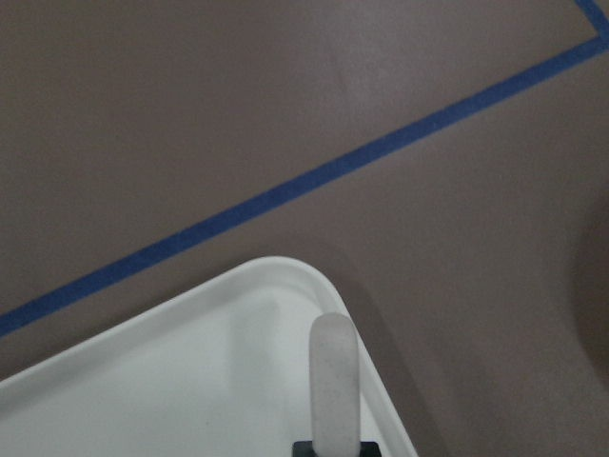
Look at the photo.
> How far into the scene is pixel (500, 271), counting from the camera?
Approx. 212 millimeters
> Depth estimate for pixel (545, 148), please.
Approx. 226 millimeters
> Is pixel (326, 325) in excess of 55 millimeters from the lens? Write 1 for yes and 0 for no.
1
> Any idea how far pixel (500, 271) is from pixel (303, 397)?
Approx. 110 millimeters
> is pixel (359, 324) closer than 100 millimeters to the camera
Write 1 for yes and 0 for no.
0
> distance camera pixel (303, 397)
Approx. 199 millimeters
